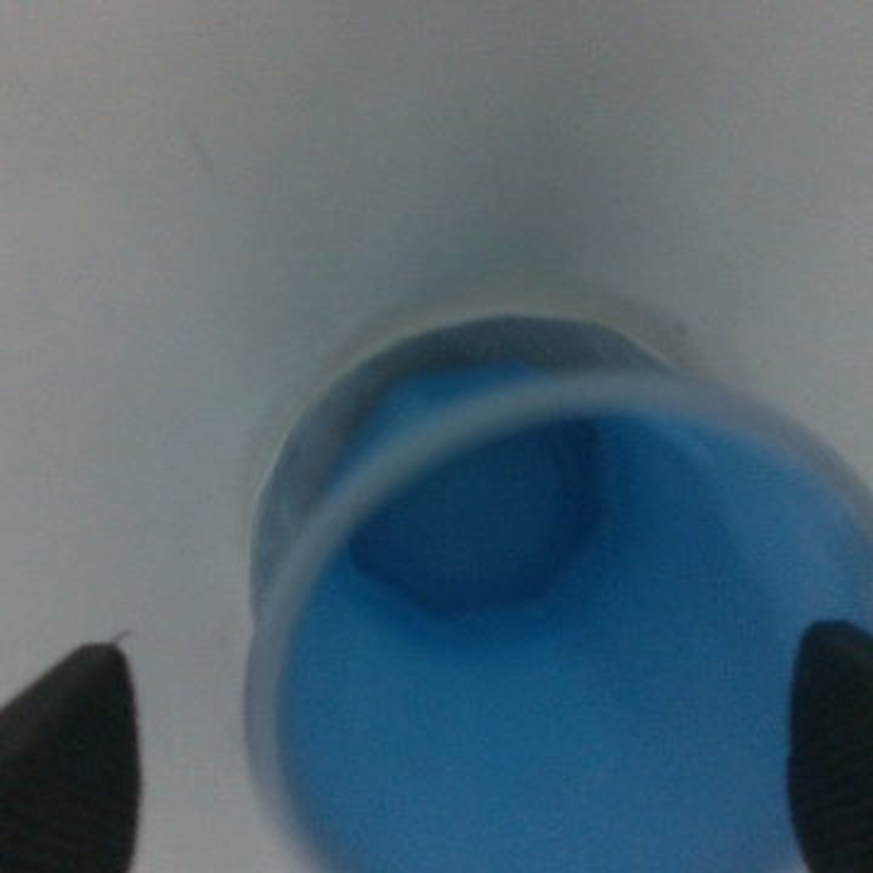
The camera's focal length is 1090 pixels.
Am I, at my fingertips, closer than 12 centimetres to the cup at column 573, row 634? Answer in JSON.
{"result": true}
